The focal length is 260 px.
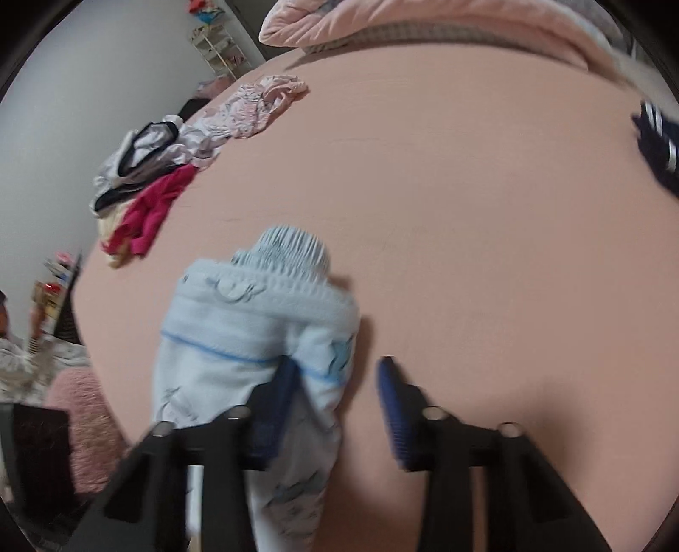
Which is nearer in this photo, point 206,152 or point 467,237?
point 467,237

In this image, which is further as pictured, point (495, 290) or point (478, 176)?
point (478, 176)

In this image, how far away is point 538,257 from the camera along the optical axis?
0.080 meters

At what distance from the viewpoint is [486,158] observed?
111 millimetres

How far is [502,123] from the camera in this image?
0.120 metres

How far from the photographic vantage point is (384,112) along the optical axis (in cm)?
17.1

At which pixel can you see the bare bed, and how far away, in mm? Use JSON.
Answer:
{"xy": [467, 212], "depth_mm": 101}

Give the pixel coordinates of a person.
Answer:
(13, 344)

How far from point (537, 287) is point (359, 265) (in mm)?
73

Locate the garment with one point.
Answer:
(254, 331)

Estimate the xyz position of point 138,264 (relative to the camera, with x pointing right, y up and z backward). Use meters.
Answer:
(-0.224, 0.030, -0.224)

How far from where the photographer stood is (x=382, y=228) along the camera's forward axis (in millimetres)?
115

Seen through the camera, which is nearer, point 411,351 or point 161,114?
point 411,351

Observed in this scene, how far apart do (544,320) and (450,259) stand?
44 mm

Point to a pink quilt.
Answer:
[423,16]

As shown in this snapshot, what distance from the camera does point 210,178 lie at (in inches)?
9.25

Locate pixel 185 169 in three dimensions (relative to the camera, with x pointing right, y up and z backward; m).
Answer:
(-0.200, 0.158, -0.267)

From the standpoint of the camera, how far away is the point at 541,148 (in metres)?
0.100

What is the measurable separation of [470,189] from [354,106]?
0.525ft

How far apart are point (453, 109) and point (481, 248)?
12.9 cm

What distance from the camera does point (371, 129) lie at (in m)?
0.165
